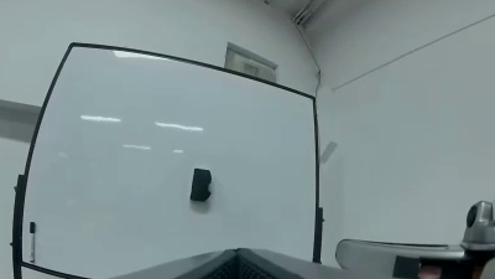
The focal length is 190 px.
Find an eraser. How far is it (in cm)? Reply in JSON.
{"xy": [201, 186], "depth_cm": 62.2}
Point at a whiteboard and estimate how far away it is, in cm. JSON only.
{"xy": [131, 169], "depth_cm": 57.7}
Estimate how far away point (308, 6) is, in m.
1.683
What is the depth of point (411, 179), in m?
0.963
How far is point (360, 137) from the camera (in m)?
1.309
